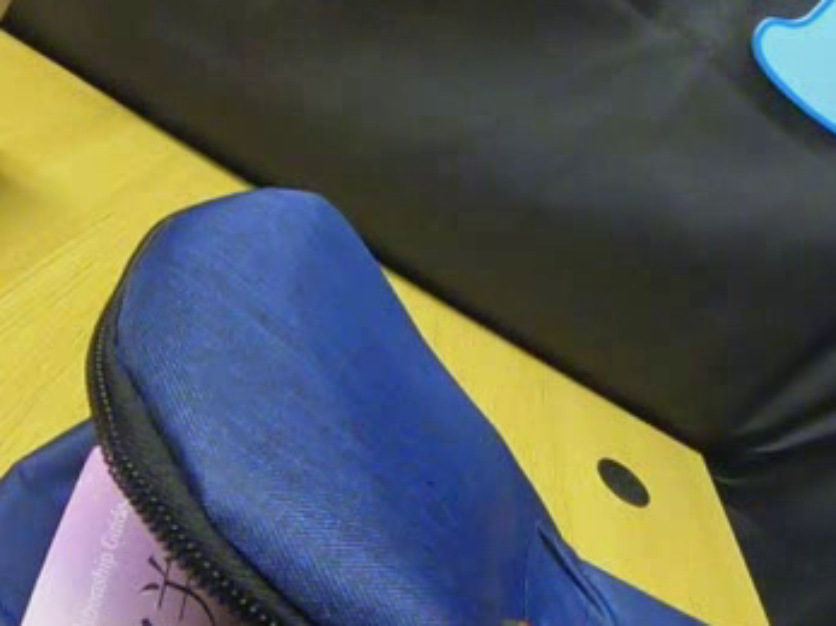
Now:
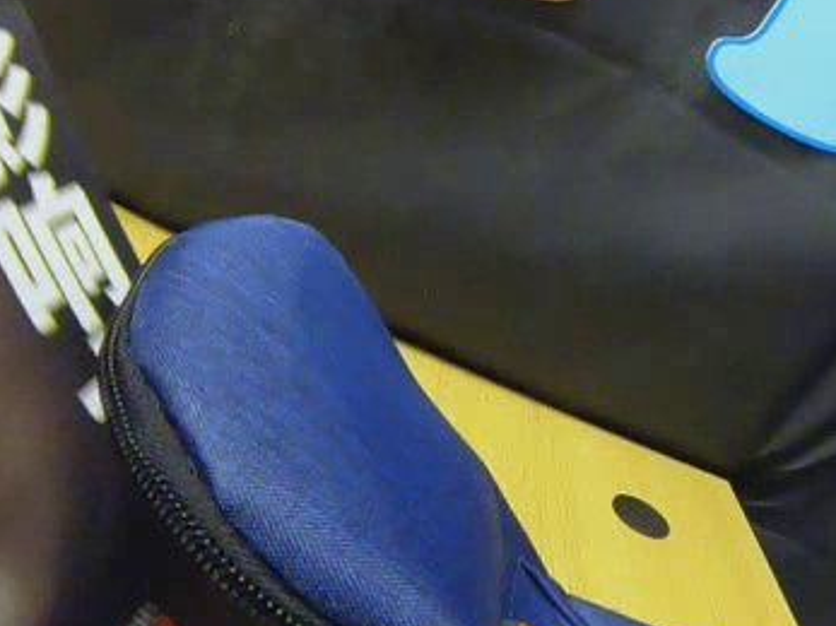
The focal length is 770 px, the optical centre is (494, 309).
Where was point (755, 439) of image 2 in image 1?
[735, 417]
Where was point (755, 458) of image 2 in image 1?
[732, 436]
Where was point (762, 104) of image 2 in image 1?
[799, 89]
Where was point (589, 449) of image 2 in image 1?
[576, 408]
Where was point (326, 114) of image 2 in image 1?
[362, 40]
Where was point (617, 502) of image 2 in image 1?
[602, 465]
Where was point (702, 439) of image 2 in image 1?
[683, 410]
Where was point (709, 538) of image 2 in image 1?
[685, 510]
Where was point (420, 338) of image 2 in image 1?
[418, 276]
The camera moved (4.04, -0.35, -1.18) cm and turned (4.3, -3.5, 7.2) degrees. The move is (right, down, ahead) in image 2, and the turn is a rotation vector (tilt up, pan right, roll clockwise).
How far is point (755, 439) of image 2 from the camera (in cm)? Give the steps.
Match in image 1: (735, 417)
Lens distortion: too large to triangulate
Depth by eye: about 71.8 cm
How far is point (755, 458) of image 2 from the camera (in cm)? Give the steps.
Match in image 1: (732, 436)
Lens distortion: too large to triangulate
Depth by eye: about 72.9 cm
